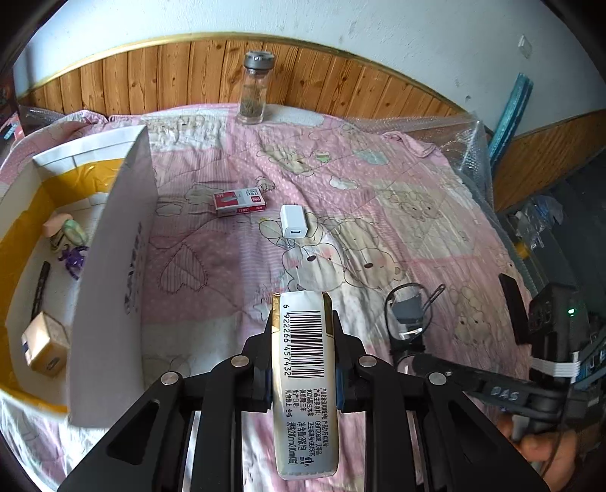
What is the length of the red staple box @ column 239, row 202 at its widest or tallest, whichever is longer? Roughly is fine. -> About 7 centimetres.
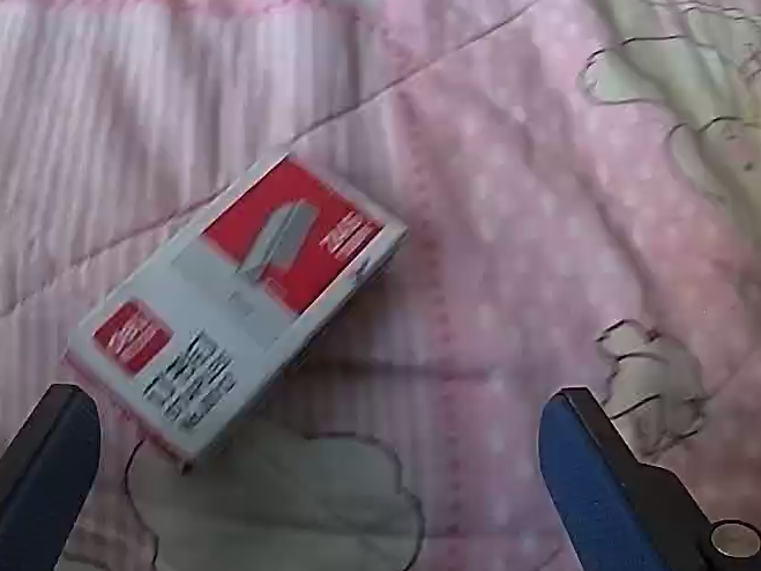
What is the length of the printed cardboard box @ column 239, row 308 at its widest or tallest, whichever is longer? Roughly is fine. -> About 7 centimetres.
